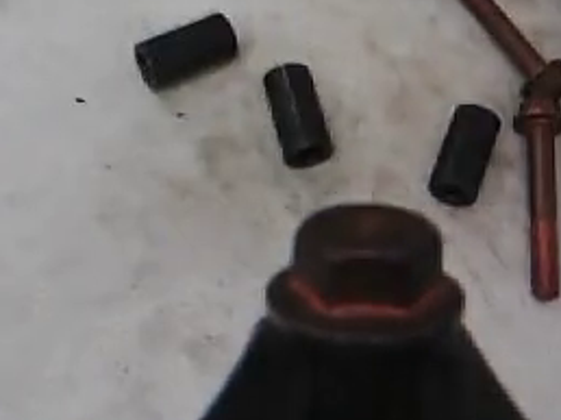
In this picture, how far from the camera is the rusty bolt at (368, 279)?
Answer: 104 millimetres
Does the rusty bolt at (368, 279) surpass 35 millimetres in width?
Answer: no
